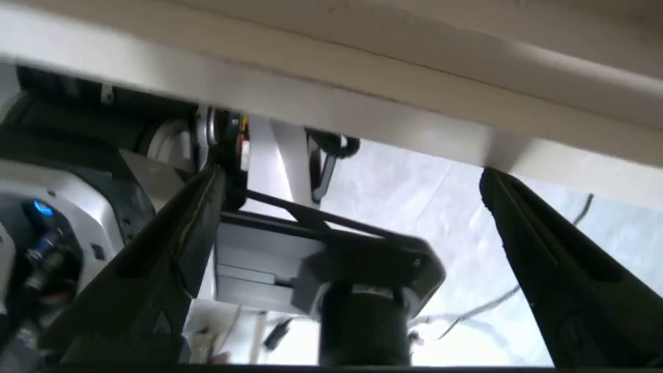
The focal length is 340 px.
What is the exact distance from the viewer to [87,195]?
0.30 meters

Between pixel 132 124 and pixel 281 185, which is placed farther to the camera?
pixel 281 185

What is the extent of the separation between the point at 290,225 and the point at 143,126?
0.21 metres

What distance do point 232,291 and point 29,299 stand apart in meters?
0.19

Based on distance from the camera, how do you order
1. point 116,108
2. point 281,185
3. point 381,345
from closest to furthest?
1. point 381,345
2. point 116,108
3. point 281,185

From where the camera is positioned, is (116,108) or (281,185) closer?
(116,108)

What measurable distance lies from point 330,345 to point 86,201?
25.4 centimetres

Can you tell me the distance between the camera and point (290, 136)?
522 millimetres

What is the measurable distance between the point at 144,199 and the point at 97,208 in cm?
4.3

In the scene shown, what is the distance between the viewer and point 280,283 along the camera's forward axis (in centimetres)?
34.5

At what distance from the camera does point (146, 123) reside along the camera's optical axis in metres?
0.38

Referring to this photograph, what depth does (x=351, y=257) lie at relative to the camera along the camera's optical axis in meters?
0.32

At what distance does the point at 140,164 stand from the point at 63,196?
67 millimetres

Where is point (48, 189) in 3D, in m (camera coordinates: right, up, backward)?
(-0.246, -0.003, -0.294)

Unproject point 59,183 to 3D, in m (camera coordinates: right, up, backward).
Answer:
(-0.238, 0.002, -0.297)

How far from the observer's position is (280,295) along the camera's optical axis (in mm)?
359

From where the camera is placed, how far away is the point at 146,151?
13.94 inches

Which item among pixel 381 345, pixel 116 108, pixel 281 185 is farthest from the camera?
pixel 281 185

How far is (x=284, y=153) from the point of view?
21.04 inches

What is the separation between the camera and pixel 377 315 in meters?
0.30

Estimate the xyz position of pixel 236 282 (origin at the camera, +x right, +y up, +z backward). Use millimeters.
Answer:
(-95, -99, -348)

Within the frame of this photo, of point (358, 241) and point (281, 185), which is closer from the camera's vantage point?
point (358, 241)
